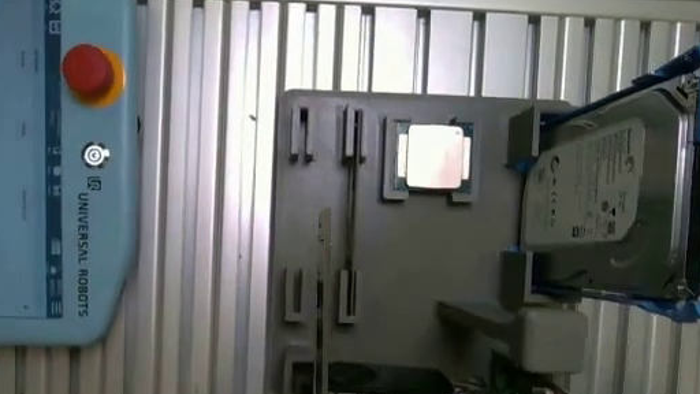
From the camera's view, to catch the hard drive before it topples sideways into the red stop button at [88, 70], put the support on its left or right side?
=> left
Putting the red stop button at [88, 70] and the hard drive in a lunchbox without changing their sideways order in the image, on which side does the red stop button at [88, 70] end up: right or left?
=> left
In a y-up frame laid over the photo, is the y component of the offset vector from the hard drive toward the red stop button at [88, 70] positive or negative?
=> positive
